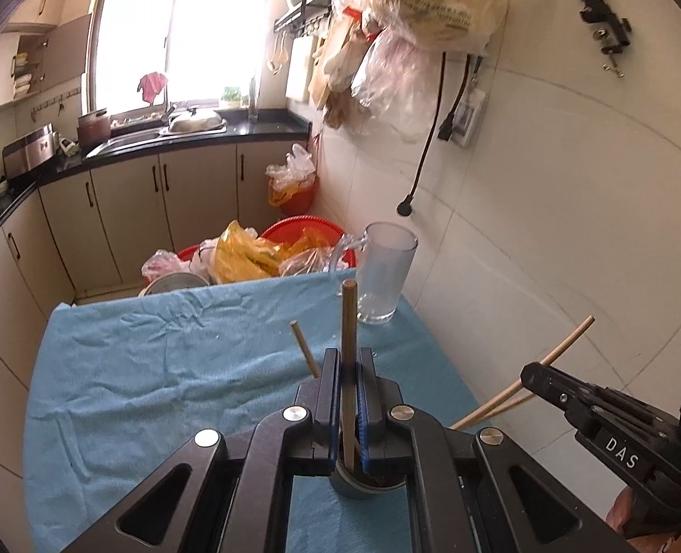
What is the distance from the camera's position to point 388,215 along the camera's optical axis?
29.47 inches

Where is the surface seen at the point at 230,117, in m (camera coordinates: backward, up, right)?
(-1.416, 0.943, -0.652)

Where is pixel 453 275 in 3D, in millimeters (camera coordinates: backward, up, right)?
(-556, 2, 232)

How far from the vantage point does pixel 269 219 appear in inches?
56.48

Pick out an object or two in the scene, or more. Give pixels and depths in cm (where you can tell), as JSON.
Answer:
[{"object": "wooden chopstick", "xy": [349, 340], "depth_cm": 11.5}, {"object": "dark round holder", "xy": [367, 483], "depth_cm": 19.7}, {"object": "blue cloth", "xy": [164, 367], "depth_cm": 33.6}, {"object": "clear glass mug", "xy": [385, 275]}, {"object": "white tiled wall", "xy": [560, 205], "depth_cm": 31.4}]

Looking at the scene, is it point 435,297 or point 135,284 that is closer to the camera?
point 435,297

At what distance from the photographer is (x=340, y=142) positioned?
3.081 ft

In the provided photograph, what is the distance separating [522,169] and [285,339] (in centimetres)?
45.7

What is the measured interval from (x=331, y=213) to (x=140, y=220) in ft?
3.089

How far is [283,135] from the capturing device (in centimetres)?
118.5

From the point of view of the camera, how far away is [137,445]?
240 mm

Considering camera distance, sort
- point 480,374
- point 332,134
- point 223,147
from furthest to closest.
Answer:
point 223,147
point 332,134
point 480,374

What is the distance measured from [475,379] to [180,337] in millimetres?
557

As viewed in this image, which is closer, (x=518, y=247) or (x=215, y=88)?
(x=518, y=247)

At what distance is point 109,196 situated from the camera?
982 millimetres

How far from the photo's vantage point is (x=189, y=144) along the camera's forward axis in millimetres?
1037

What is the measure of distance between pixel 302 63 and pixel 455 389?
58.32 inches

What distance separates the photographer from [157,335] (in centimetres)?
37.5
